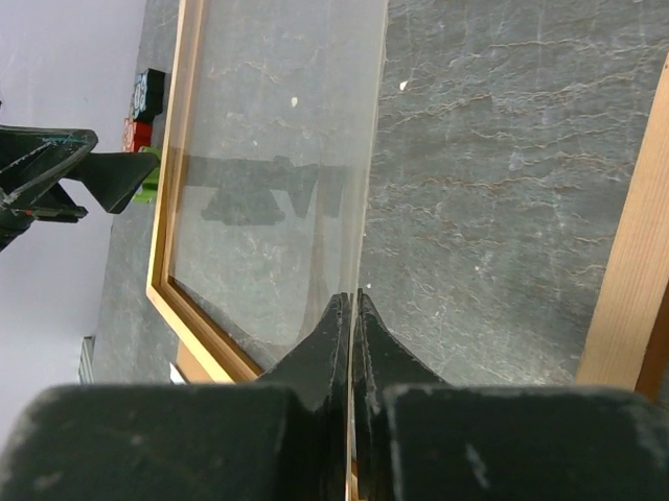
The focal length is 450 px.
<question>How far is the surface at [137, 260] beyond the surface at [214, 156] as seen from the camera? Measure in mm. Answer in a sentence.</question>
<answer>That's about 190 mm.</answer>
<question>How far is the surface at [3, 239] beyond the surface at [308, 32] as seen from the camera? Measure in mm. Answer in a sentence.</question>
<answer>That's about 149 mm.</answer>
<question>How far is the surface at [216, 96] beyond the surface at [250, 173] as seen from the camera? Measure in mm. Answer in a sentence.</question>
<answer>That's about 59 mm.</answer>
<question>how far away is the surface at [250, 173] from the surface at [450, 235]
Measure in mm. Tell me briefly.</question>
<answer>Estimated: 193 mm.</answer>
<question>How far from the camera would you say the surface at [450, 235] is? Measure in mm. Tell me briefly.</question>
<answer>Estimated at 184 mm.</answer>
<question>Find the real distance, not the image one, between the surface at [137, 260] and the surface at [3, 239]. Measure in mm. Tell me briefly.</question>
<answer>approx 165 mm</answer>
